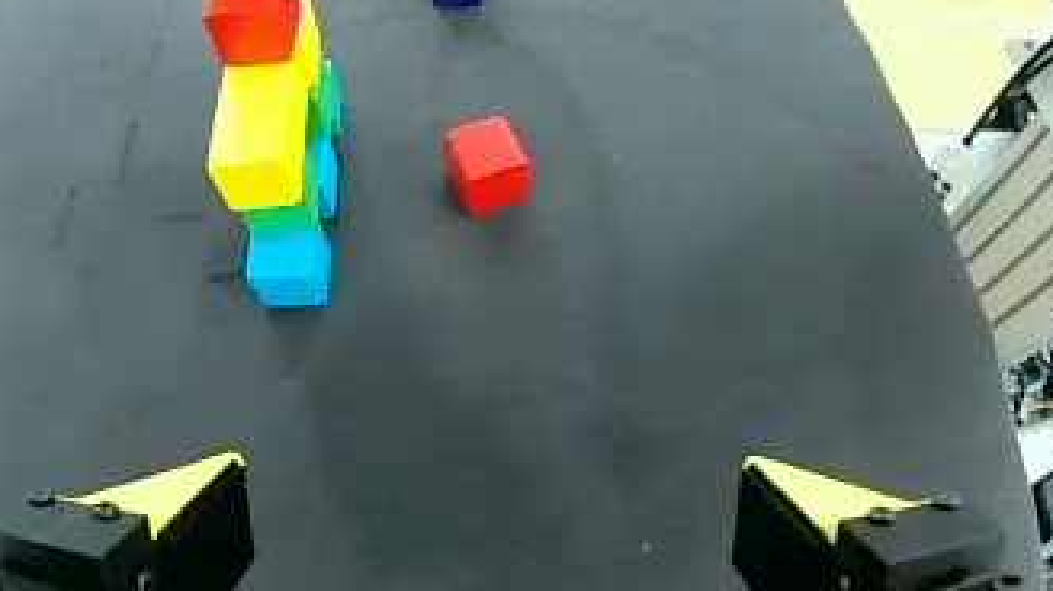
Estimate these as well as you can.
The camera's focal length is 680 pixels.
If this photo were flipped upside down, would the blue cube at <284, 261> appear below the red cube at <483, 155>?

No

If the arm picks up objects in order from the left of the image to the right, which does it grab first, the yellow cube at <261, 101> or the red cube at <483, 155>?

The yellow cube

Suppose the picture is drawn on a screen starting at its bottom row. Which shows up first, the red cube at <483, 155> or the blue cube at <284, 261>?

The blue cube

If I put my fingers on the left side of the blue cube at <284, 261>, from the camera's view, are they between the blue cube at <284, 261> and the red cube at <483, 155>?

No

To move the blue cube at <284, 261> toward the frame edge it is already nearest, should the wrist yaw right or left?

Right

